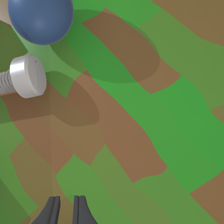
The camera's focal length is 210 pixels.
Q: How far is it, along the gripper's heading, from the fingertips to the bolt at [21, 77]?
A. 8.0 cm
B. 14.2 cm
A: A
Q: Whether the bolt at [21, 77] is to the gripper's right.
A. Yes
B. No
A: B
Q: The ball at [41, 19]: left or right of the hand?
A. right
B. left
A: B
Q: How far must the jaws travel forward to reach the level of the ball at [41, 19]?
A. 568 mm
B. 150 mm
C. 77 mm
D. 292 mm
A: C
